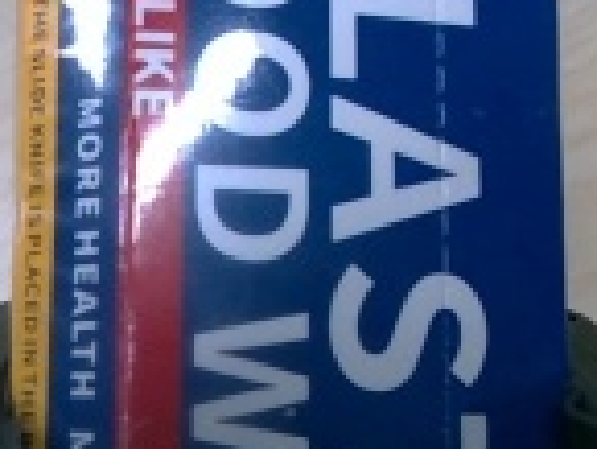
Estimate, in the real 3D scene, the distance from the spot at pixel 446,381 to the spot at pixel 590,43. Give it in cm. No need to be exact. 10 cm
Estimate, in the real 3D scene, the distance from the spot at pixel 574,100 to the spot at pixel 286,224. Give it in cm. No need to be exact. 10 cm
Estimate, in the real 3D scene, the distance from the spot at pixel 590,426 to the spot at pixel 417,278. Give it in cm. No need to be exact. 2 cm
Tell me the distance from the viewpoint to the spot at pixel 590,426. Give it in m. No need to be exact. 0.08 m
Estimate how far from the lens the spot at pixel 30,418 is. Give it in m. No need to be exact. 0.08 m
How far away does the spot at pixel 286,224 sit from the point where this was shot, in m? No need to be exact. 0.08 m
